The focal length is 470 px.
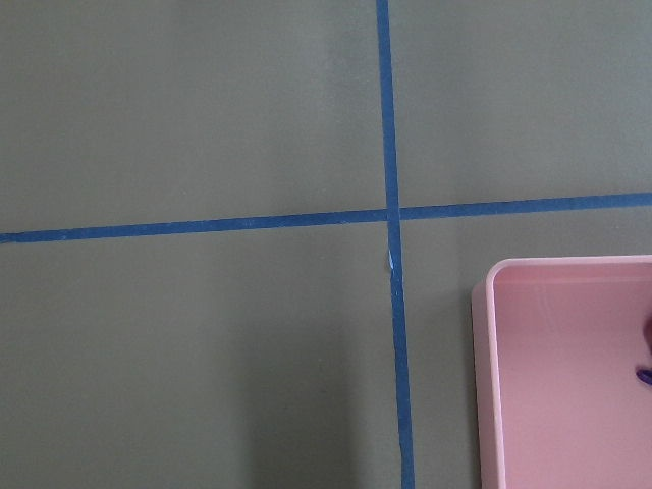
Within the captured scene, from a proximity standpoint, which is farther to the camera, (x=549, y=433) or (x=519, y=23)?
(x=519, y=23)

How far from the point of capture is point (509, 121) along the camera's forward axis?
1.252 ft

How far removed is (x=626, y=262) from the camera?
0.261 meters

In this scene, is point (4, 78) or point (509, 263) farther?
point (4, 78)

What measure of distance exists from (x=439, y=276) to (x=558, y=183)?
119 millimetres

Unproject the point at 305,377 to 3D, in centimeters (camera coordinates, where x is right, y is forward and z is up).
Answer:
(-1.8, 37.9, -10.8)

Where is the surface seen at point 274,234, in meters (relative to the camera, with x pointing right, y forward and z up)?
(-0.044, 0.395, 0.007)

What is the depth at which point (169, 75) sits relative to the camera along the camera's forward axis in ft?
1.383

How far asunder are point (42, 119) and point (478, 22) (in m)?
0.397

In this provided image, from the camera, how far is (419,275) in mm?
377

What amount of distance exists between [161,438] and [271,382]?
103 millimetres

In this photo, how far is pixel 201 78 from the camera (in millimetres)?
418

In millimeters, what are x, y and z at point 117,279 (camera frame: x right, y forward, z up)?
(-181, 407, -32)

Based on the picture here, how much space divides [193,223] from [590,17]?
37.0 cm

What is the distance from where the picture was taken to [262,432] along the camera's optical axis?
0.379 m

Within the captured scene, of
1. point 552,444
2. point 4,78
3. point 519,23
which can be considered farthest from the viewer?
point 4,78

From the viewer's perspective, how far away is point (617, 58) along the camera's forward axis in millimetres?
376

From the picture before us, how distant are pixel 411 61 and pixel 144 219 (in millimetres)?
266

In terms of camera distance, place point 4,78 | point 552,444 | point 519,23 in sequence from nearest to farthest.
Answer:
point 552,444 → point 519,23 → point 4,78

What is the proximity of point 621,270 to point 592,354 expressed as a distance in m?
0.080

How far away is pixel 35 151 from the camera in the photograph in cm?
43.0

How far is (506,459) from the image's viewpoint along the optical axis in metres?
0.352
